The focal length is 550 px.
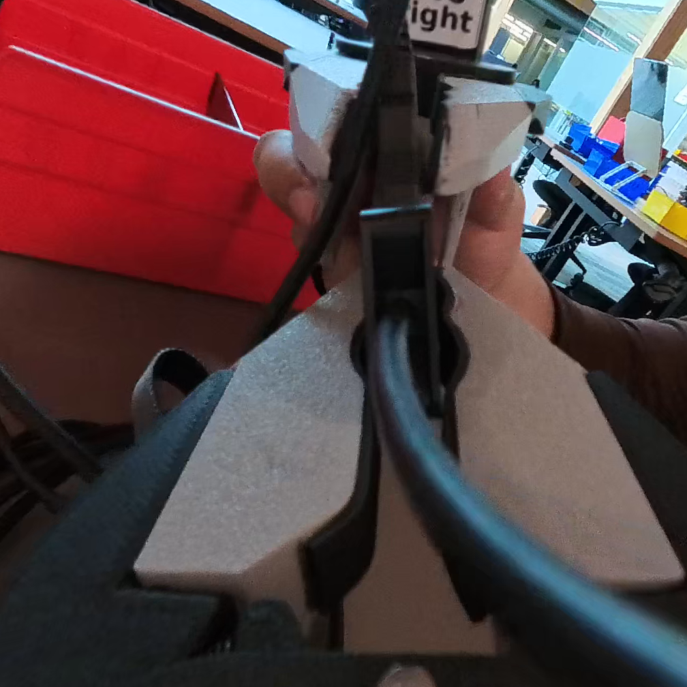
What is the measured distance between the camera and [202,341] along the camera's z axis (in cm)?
30.3

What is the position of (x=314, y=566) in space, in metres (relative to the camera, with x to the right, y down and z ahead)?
(-0.003, 0.027, 0.071)

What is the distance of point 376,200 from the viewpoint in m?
0.102

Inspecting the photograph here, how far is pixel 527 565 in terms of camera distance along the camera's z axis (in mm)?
60

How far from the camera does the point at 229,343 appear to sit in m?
0.312

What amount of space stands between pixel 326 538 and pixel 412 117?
0.253 ft

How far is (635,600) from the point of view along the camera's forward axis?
0.196 ft

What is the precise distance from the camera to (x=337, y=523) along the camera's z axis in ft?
0.236

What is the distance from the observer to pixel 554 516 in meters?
0.069

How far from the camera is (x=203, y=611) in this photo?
65mm

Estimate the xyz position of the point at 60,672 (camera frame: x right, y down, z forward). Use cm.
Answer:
(-2.8, 3.3, 6.1)

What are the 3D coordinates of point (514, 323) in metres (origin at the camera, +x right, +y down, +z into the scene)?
(0.034, -0.004, 0.103)

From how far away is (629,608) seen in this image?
59 mm
